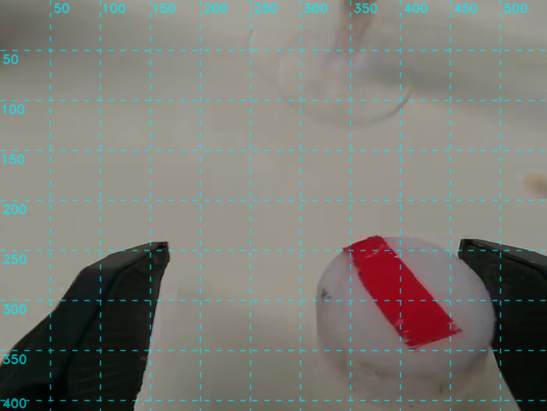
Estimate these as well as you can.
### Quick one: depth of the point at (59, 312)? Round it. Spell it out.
Six centimetres.

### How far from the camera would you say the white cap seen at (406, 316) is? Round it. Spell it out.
Eight centimetres.

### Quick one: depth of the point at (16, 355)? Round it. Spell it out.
Six centimetres.

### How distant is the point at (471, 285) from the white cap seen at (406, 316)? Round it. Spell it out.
Two centimetres.

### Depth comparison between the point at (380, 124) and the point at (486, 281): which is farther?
The point at (380, 124).

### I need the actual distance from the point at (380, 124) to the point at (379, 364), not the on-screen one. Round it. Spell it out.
Seventeen centimetres.

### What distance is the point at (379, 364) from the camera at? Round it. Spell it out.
Seven centimetres.

